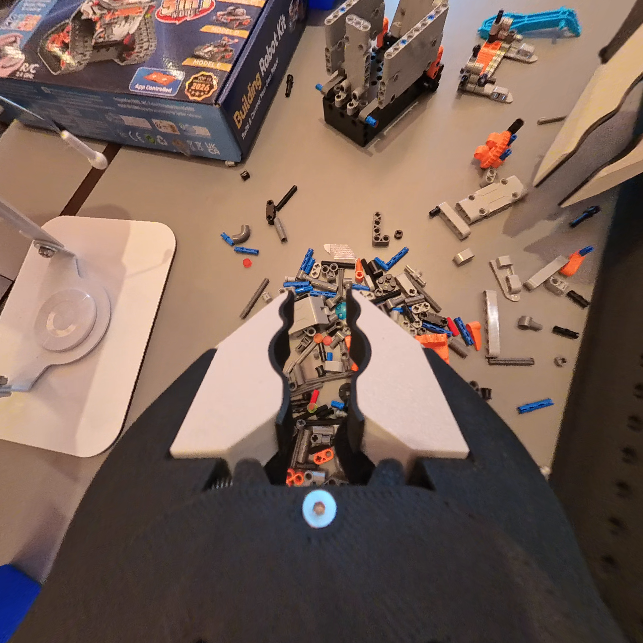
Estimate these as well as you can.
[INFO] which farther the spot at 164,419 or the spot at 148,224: spot at 148,224
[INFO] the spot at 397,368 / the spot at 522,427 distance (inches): 7.1
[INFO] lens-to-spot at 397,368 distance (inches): 3.3
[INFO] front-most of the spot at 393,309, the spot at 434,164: spot at 393,309
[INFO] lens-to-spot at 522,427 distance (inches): 7.8
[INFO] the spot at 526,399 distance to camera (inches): 8.0
